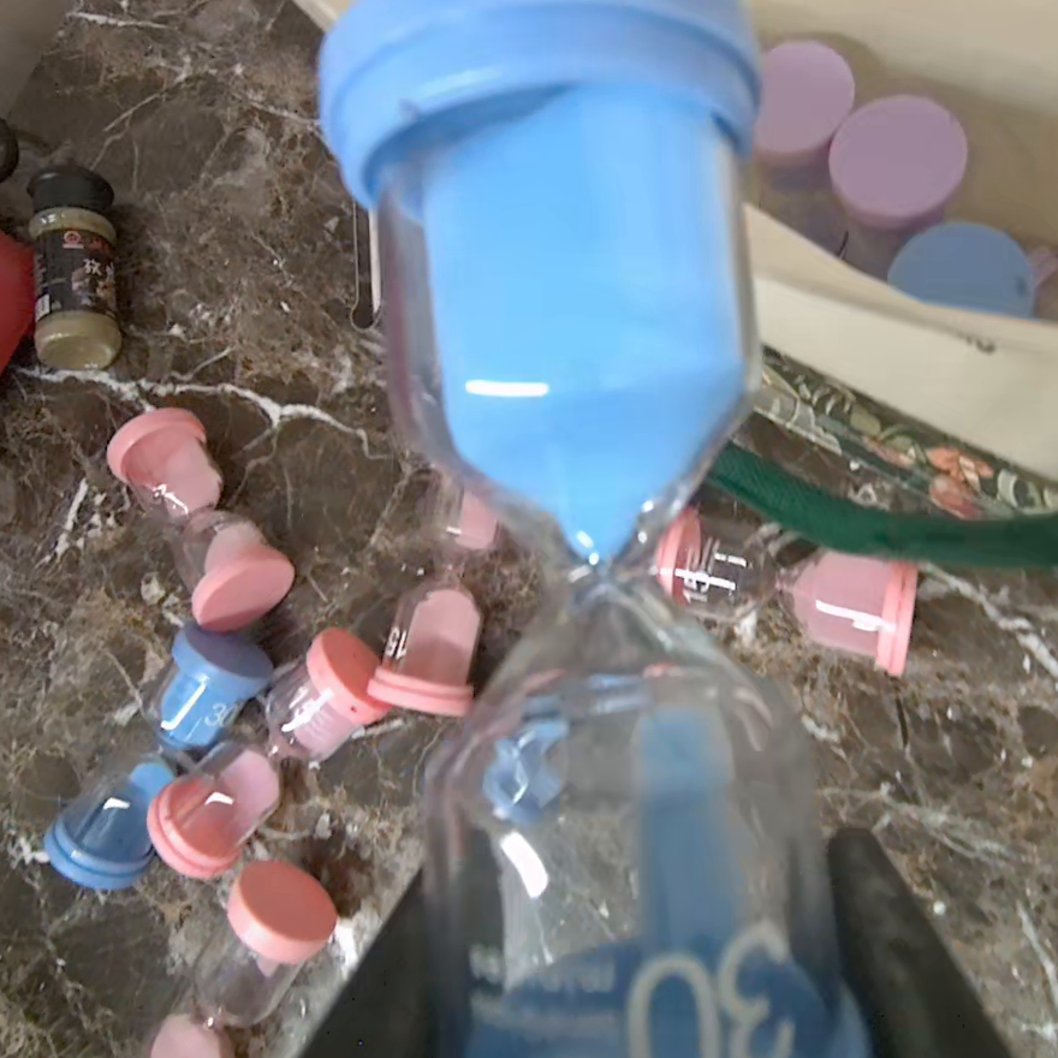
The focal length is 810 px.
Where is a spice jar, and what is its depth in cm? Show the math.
Position in the image: (72, 291)
Edge pixels: (70, 163), (79, 370)
Apparent size = √((79 - 70)² + (370 - 163)²) = 207 px
Physical size ≈ 11.3 cm
Distance from the camera = focal length × physical size / apparent size = 810 × 11.3 / 207 = 44.2 cm
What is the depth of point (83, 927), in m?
0.371
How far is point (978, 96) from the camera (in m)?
0.299
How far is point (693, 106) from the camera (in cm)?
6.8
